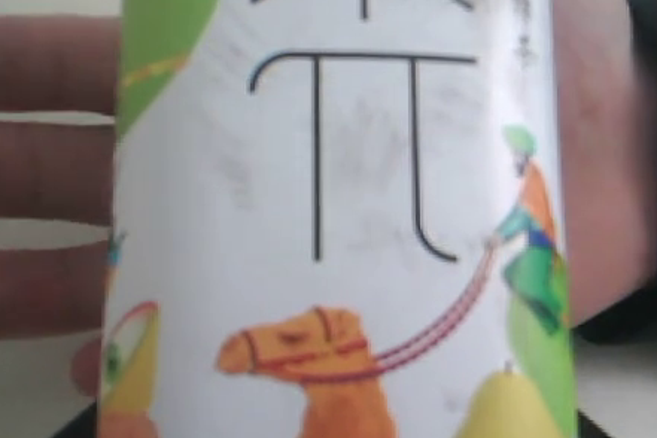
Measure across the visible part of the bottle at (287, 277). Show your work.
True size: about 5.5 cm
Edges: (109, 277), (565, 277)
Size in the image = 565 - 109 = 456 px
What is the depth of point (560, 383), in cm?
8.7
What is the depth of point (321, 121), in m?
0.083
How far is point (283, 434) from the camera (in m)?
0.077
